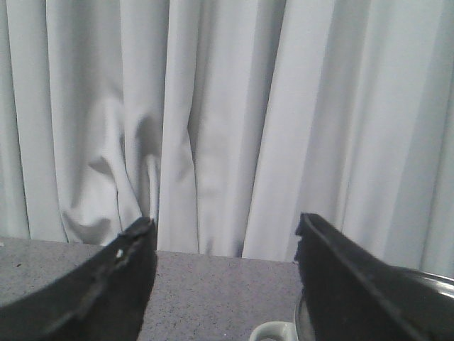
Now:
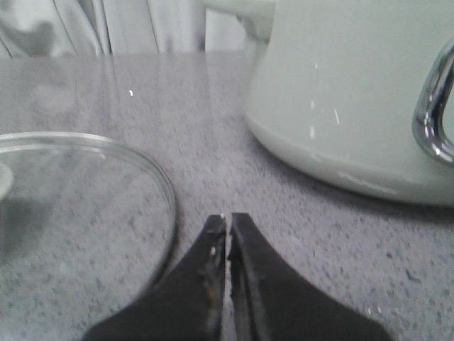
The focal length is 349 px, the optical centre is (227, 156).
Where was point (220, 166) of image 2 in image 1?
out of view
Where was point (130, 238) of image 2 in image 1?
out of view
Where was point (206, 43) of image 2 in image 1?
[244, 250]
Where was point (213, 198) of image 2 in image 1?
out of view
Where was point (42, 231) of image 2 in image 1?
out of view
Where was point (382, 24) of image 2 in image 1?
out of view
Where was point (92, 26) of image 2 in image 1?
hidden
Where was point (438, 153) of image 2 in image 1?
out of view
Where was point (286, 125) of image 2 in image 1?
out of view
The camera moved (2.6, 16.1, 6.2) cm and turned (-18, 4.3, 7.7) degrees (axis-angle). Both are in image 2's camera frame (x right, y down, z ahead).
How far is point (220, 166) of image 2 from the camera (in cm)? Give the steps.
Same point in image 1: out of view, so can't triangulate
Depth ≈ 28.1 cm
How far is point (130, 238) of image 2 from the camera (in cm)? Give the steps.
Same point in image 1: out of view, so can't triangulate
Depth ≈ 20.9 cm
